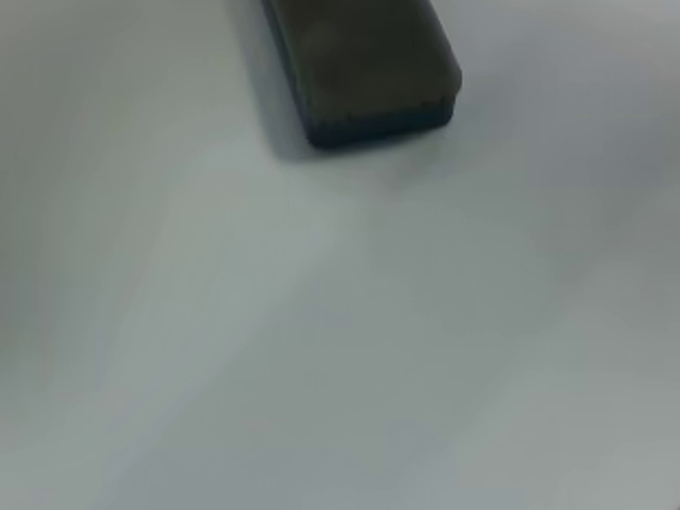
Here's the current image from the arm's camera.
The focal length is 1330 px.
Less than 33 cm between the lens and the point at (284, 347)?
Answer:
No.
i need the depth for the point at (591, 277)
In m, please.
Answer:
About 0.442 m.
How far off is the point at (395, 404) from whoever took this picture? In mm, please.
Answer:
About 410 mm.
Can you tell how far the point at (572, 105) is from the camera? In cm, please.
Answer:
About 48.6 cm.
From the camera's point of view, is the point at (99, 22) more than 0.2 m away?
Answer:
Yes.
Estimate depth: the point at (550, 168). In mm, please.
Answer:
About 468 mm.
